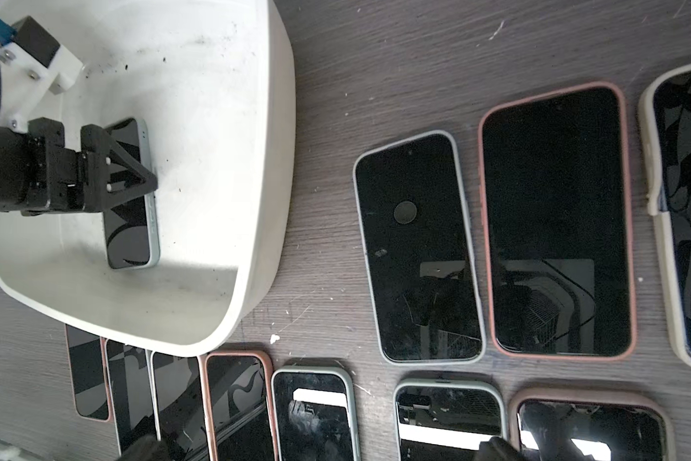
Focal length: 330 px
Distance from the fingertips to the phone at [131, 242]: 13.8 in.
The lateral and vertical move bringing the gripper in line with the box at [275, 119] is 1.5 in left and 2.7 in up.
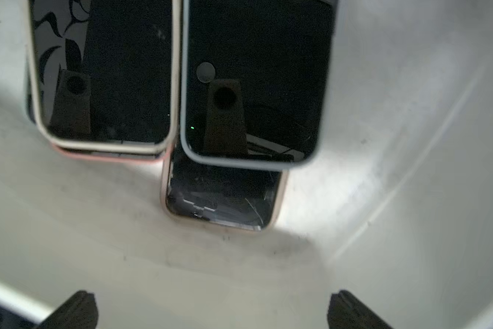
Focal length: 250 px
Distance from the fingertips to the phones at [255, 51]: 4.2 in.
